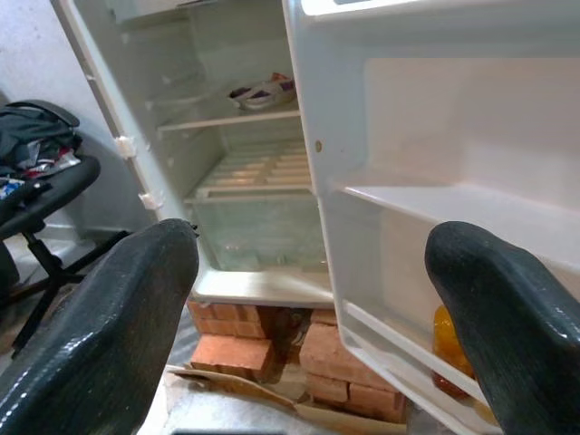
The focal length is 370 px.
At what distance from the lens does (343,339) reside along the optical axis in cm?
67.2

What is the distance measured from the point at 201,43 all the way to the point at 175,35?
8.1 cm

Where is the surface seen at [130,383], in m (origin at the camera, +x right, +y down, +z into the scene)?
(-0.028, 0.029, 0.065)

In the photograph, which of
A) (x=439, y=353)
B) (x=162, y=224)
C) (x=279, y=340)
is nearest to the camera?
(x=162, y=224)

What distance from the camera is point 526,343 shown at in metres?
0.064

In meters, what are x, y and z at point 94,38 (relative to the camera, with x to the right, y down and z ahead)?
(-0.340, -0.309, 0.637)

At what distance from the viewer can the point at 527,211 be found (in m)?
0.362

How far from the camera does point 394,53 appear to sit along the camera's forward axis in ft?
1.316

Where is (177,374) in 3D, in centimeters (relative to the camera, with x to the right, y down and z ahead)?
(-31.2, 42.9, 100.8)

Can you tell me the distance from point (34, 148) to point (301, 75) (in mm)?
1055

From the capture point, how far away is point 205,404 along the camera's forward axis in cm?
94.2

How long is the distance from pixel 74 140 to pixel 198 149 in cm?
59.1

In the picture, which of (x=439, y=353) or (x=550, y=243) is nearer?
(x=550, y=243)

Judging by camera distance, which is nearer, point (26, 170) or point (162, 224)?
point (162, 224)

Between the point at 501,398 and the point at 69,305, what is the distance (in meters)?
0.081

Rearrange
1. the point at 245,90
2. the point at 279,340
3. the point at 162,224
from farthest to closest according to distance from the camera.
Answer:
the point at 279,340
the point at 245,90
the point at 162,224

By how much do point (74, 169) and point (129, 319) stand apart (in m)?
1.313

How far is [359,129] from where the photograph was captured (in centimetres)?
48.8

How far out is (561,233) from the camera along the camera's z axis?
33.1 centimetres

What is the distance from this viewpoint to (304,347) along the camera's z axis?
2.678ft

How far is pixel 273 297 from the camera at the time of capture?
878 millimetres

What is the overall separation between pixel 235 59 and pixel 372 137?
0.569 meters

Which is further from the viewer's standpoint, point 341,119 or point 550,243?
point 341,119
